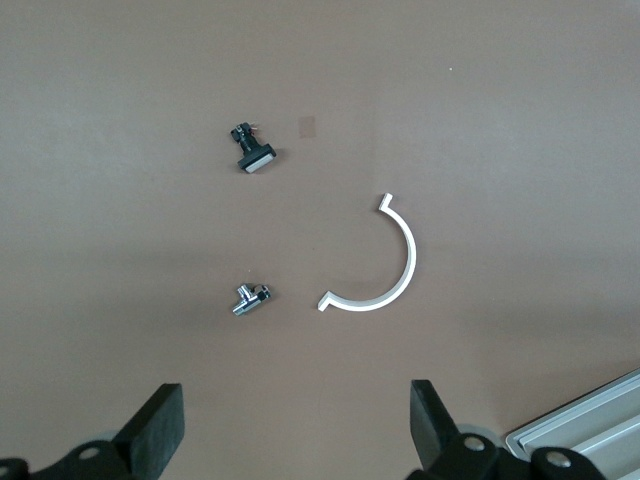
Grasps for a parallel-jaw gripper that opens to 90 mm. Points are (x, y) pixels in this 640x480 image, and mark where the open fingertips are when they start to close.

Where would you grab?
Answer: [[233, 159], [275, 140]]

